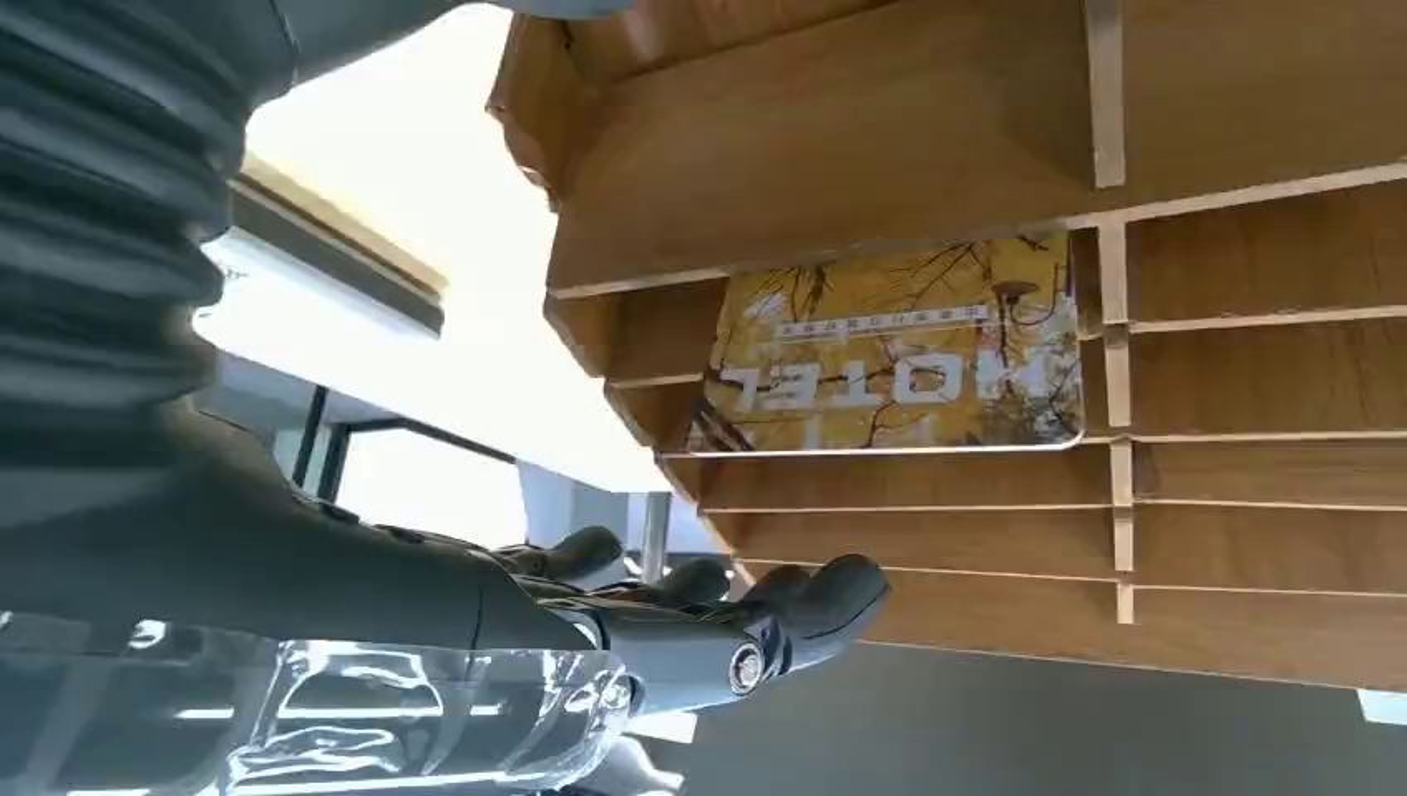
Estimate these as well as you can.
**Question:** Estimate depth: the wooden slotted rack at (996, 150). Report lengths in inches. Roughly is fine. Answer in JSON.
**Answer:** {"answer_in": 4}

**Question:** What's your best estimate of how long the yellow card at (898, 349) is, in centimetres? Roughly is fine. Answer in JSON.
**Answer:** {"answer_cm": 5}

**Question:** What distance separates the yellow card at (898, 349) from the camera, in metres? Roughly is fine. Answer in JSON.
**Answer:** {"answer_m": 0.10}

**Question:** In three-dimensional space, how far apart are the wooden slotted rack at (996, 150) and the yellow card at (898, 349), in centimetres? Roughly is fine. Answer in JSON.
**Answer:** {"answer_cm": 3}

